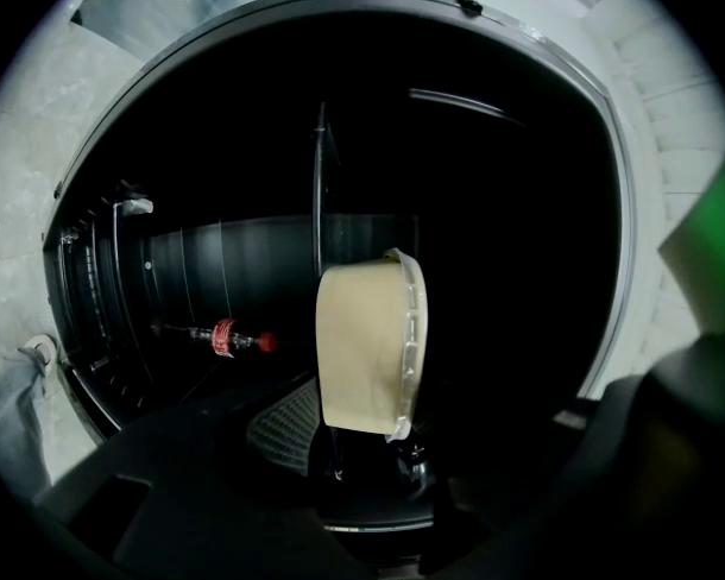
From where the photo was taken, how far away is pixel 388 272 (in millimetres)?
79

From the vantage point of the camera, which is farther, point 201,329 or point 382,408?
point 201,329

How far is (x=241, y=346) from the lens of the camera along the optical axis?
0.233m

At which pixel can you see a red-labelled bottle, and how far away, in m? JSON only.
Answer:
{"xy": [229, 335], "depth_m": 0.226}

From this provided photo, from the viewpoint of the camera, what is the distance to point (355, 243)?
1.047ft

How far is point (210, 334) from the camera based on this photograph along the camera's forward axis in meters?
0.228

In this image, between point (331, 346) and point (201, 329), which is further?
point (201, 329)

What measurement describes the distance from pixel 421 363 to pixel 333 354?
39 millimetres

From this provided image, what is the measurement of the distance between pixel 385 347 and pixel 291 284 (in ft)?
0.998

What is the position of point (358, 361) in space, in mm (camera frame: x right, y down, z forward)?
(-2, 32, 77)

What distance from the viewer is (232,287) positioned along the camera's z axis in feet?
1.109

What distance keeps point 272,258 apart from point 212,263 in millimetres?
158

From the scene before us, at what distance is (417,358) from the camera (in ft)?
0.233

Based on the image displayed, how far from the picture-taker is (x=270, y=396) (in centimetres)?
5.3

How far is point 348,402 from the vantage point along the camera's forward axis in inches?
3.15

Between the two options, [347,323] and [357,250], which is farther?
[357,250]

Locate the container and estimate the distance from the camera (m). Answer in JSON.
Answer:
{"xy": [364, 344], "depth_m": 0.076}

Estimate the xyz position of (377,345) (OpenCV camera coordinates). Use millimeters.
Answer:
(6, 24, 75)

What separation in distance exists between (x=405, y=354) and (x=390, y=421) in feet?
0.130
